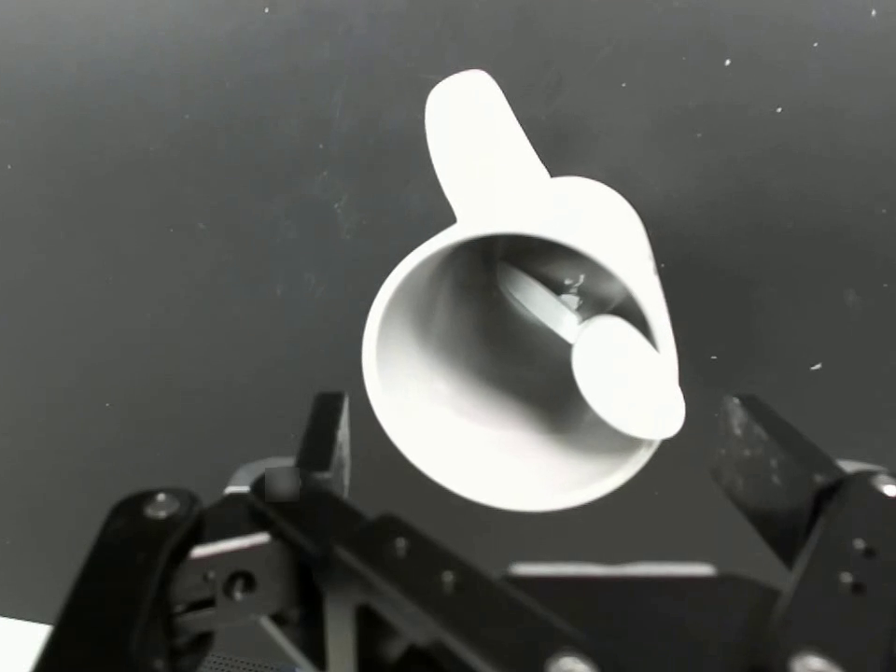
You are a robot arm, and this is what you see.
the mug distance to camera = 9 in.
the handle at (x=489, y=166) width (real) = 1 in.
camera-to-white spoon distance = 7 in.
